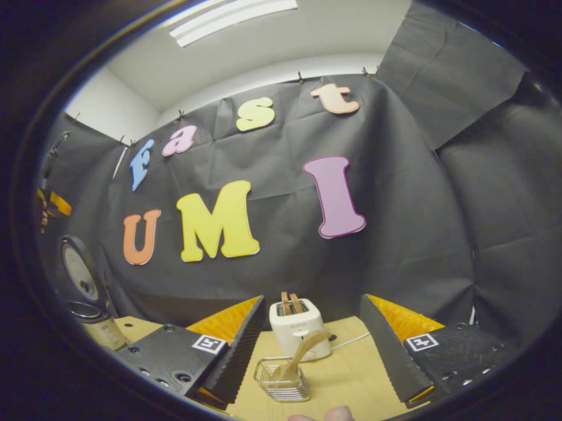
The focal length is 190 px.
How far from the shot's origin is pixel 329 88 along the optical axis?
82.5 cm

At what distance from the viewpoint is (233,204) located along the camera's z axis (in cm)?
72.6

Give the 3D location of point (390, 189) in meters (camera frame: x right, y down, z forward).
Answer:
(0.381, -0.092, 0.597)

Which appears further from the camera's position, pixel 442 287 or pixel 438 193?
pixel 438 193

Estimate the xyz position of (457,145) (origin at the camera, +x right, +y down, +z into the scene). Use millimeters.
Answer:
(589, -286, 418)

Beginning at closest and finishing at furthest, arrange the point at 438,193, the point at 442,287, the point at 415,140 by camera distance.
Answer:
1. the point at 442,287
2. the point at 438,193
3. the point at 415,140

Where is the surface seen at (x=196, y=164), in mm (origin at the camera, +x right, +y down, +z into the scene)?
(-417, -265, 863)

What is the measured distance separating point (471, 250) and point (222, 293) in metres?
0.912

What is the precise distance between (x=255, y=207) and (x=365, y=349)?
2.050 ft

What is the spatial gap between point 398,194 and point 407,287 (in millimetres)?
367

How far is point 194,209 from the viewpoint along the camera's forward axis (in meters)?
0.768

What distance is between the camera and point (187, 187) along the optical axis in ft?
2.709

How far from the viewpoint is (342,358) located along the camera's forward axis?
30.5 centimetres

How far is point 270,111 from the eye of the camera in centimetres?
88.9

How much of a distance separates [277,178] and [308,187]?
133mm

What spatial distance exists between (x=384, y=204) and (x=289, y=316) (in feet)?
1.653

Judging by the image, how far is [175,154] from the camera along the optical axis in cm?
93.2

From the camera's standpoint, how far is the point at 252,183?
746 millimetres

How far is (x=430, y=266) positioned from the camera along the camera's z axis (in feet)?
1.498

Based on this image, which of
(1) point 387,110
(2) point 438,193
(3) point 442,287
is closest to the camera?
(3) point 442,287

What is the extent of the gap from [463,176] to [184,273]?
1129 millimetres

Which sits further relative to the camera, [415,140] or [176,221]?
[176,221]
